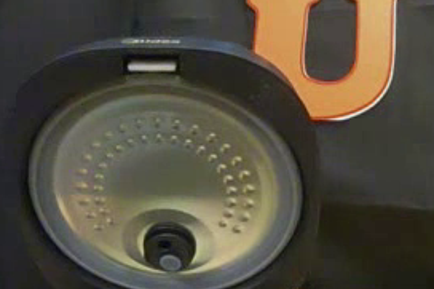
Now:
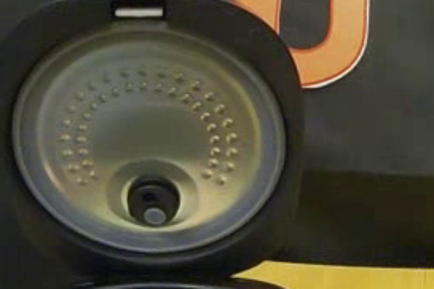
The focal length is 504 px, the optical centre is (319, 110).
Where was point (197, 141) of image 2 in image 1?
[212, 191]
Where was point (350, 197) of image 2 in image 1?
[373, 229]
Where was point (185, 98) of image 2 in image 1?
[202, 149]
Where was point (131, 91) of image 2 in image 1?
[146, 142]
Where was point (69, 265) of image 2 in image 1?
out of view
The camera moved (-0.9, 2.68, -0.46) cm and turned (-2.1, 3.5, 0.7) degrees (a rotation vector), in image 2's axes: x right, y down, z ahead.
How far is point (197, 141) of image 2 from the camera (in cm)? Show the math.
In image 1: (212, 191)
Lens distortion: too large to triangulate
Depth by eye ≈ 34.0 cm
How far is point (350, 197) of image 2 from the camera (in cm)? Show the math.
In image 1: (373, 229)
Lens distortion: too large to triangulate
Depth by eye ≈ 80.0 cm
